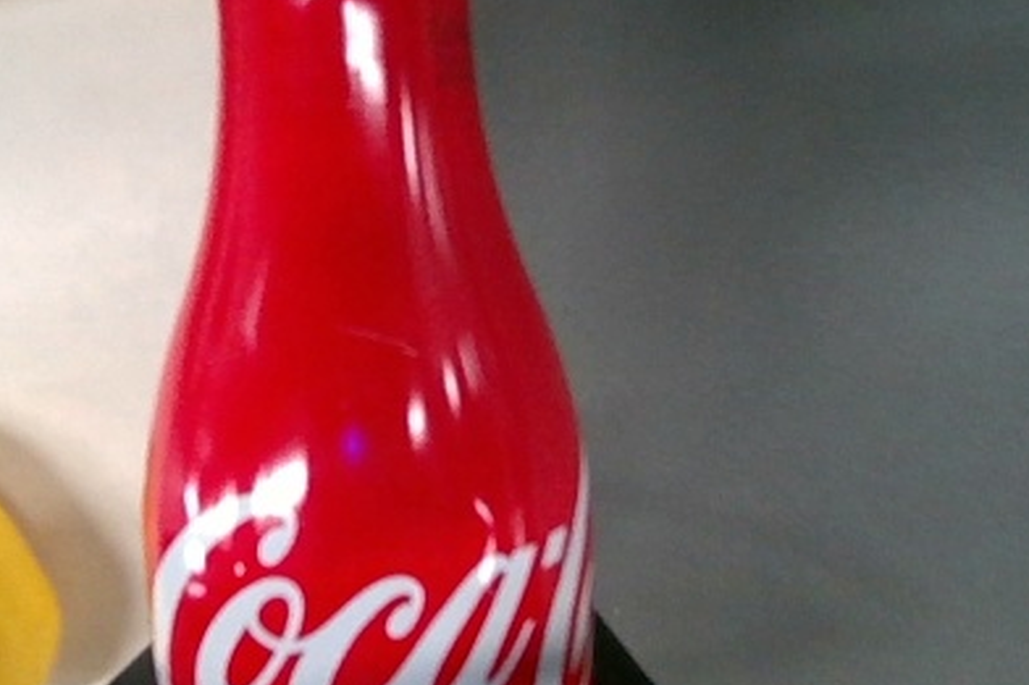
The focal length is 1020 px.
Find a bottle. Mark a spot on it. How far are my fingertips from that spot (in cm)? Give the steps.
Where the fingertips would meet: at (384, 632), depth ≈ 15.5 cm
Bottle: at (368, 552), depth ≈ 9.7 cm
Forward = object depth - fingertip depth = 9.7 - 15.5 = -5.8 cm
Right of the fingertips ≈ 0.2 cm
Down from the fingertips ≈ -2.8 cm
Distance = √(forward² + right² + down²) = √((-5.8)² + 0.2² + (-2.8)²) = 6.4 cm
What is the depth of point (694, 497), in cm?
24.5
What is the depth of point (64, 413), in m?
0.247
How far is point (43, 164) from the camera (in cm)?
23.7
